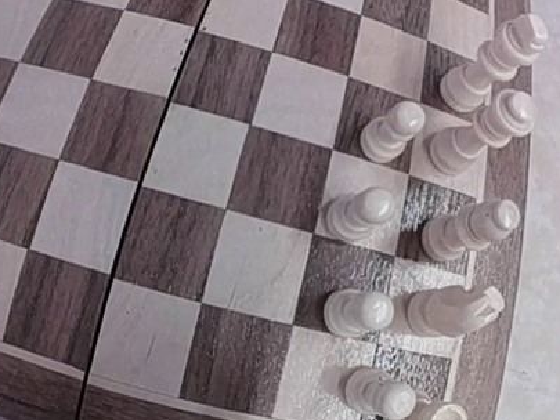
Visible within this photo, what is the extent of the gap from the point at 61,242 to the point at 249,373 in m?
0.072

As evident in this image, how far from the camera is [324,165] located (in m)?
0.166

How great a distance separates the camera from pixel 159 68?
6.39 inches

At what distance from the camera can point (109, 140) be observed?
0.154 metres

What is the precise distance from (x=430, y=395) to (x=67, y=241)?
132 millimetres

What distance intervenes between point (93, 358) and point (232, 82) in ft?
0.337

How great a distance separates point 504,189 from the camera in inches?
7.09

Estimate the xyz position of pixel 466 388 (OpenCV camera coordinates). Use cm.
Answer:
(6.7, 6.4, 15.9)

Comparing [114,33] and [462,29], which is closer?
[114,33]

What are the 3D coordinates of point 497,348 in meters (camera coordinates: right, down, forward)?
(0.081, 0.052, 0.165)

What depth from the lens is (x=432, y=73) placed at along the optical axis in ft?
0.607

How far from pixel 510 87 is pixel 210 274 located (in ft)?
0.490

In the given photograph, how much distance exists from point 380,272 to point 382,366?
32mm

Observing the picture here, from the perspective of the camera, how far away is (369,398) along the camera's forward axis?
13.7cm

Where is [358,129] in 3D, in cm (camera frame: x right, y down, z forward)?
(2.8, -2.9, 17.2)

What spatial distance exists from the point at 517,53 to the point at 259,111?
9.0 centimetres

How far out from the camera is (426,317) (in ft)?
0.490

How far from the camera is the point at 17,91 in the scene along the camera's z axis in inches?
5.95

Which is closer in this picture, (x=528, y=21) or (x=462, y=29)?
(x=528, y=21)

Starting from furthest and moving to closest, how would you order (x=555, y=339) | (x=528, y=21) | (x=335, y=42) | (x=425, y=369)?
(x=555, y=339) → (x=335, y=42) → (x=425, y=369) → (x=528, y=21)

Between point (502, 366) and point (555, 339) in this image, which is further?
point (555, 339)

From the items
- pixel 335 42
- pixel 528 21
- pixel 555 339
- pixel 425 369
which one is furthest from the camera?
pixel 555 339

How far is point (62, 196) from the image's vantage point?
0.147 meters
